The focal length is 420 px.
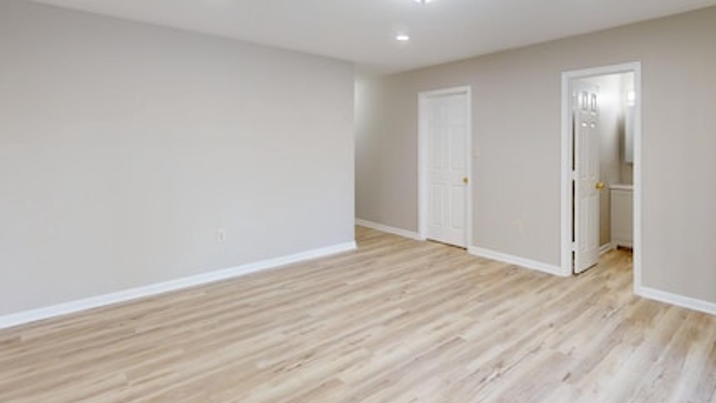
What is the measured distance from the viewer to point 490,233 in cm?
491

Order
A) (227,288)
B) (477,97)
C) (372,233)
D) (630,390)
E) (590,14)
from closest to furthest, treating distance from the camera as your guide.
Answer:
(630,390), (590,14), (227,288), (477,97), (372,233)

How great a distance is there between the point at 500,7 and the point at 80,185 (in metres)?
3.70

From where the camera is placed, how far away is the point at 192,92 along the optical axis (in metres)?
4.14

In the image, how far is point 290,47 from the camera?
460 cm

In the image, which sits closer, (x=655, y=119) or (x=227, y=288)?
(x=655, y=119)

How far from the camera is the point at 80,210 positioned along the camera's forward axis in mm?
3702

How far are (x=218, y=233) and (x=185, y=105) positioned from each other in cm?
130

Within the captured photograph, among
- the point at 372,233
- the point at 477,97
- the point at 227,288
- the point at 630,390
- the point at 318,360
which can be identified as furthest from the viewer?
the point at 372,233

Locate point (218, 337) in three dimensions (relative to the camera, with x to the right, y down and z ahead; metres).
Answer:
(-0.95, 0.94, 3.12)

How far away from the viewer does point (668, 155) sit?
326 cm

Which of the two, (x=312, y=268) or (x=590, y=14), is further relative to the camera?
(x=312, y=268)

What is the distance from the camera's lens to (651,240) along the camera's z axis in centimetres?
343

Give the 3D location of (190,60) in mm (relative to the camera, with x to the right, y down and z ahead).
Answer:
(-1562, -1354, 4092)

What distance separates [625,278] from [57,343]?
4.82 metres

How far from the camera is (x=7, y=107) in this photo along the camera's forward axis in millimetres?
3349

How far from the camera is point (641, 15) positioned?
10.4 ft

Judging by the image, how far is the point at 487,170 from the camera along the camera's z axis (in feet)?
16.0

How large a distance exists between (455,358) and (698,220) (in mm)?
2354

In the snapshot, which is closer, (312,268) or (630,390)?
(630,390)

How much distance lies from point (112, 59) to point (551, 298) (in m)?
4.32

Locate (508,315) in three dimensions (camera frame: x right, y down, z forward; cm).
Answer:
(121, 90, 325)

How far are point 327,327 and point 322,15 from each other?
2.51 meters
